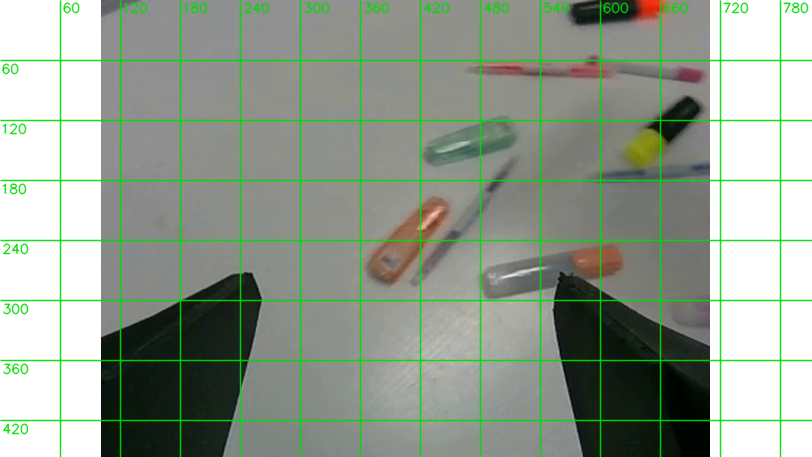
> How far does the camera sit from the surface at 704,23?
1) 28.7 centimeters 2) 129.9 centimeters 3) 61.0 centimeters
3
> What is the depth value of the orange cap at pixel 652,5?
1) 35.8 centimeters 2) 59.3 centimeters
2
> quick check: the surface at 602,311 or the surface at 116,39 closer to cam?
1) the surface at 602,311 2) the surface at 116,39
1
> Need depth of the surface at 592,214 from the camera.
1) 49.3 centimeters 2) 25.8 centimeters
1
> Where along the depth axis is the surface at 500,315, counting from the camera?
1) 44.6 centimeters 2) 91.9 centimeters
1
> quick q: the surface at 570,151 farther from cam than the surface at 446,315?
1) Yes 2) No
1
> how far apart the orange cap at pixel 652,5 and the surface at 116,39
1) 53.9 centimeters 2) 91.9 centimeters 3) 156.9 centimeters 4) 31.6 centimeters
1
